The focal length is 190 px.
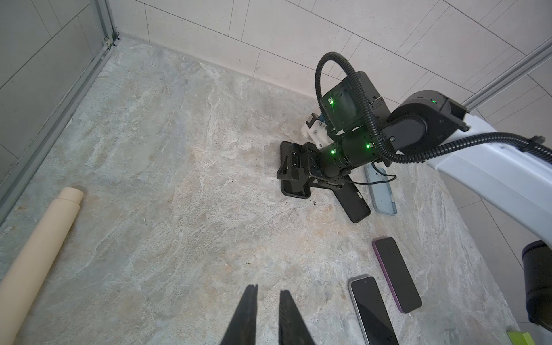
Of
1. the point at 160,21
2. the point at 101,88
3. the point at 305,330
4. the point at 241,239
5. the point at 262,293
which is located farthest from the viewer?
the point at 160,21

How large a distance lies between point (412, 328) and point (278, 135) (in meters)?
0.511

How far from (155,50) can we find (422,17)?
72.7 centimetres

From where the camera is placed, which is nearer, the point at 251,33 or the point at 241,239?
the point at 241,239

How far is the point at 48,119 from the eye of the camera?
384 millimetres

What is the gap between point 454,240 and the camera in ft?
1.944

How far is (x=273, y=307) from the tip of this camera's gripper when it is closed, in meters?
0.285

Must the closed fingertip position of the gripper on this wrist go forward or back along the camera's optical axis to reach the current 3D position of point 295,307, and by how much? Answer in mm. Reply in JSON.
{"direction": "back", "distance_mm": 19}

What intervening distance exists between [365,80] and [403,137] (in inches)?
3.73

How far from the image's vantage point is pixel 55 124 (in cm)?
35.7

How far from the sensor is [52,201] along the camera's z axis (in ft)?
0.914

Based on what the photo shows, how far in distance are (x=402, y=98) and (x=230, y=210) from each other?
0.752m

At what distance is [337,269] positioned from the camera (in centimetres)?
41.0

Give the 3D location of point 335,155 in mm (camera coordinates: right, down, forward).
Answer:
(120, -45, 335)

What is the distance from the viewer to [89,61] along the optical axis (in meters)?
0.484

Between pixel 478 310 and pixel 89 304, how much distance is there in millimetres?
836

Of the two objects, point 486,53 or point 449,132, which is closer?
point 449,132

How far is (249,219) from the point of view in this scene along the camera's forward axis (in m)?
0.394

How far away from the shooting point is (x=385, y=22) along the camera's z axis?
0.527 meters

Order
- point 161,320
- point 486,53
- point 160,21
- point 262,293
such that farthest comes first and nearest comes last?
point 486,53 → point 160,21 → point 262,293 → point 161,320

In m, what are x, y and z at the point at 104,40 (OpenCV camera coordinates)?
(-0.427, -0.355, 0.509)

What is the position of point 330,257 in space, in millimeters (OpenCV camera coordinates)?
(139, 149, 417)

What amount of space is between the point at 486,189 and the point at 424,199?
0.491 metres

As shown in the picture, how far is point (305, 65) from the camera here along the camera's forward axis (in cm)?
61.4

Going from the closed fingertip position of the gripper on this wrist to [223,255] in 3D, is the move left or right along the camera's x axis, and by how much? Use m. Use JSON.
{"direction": "left", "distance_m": 0.076}

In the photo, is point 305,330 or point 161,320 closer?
point 305,330

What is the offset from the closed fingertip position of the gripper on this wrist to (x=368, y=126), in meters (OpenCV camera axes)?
(0.143, -0.126, 0.175)
